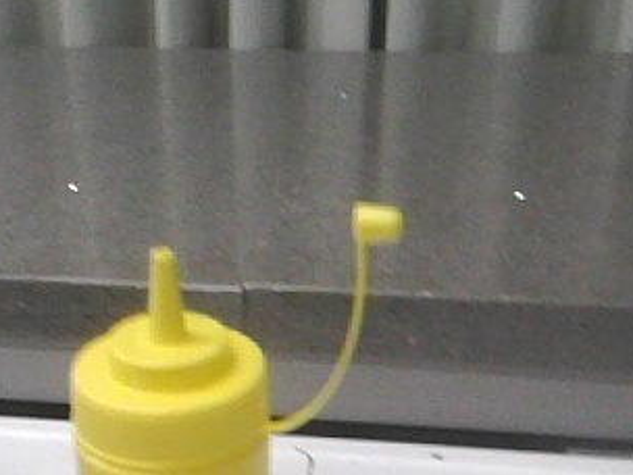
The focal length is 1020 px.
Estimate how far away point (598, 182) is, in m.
0.68
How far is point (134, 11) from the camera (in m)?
1.11
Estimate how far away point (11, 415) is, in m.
0.61
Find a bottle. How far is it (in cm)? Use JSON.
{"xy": [169, 388], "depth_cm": 30.5}
